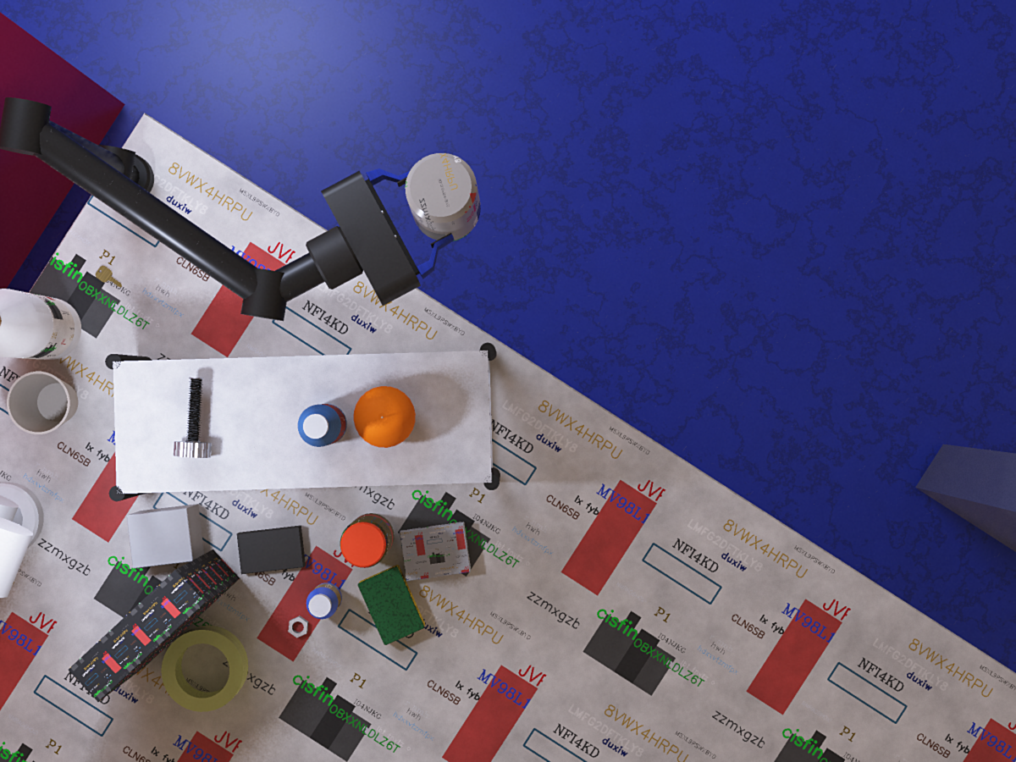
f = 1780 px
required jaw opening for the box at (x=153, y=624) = 6 centimeters
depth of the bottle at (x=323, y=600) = 243 centimeters
